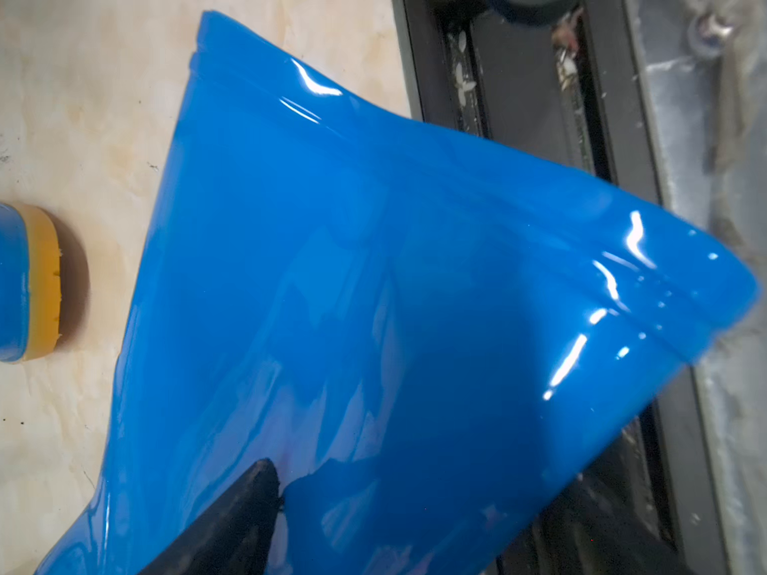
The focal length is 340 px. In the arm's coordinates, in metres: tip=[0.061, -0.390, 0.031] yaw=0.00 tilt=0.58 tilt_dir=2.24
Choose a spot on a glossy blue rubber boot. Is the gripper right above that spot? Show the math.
Glossy blue rubber boot: pixel (413, 316)
Spot straight below the gripper: (429, 452)
Error right in the picture ≈ -0.001 m
Error up in the picture ≈ 0.044 m
Picture right, in the arm's axes = (cos(yaw), sin(yaw)) = (cos(0.00), sin(0.00)) = (1.000, 0.000)
Picture up, in the arm's axes = (-sin(yaw), cos(yaw)) = (0.000, 1.000)
Move = error right · picture right + error up · picture up = -0.001 · (1.000, 0.000) + 0.044 · (0.000, 1.000) = (-0.001, 0.044) m
Goal = tip + move = (0.061, -0.390) + (-0.001, 0.044) = (0.060, -0.346) m
Length of the move = √((-0.001)² + 0.044²) = 0.044 m
Lined up (within 0.02 m)? 0.044 ≥ 0.02, so no
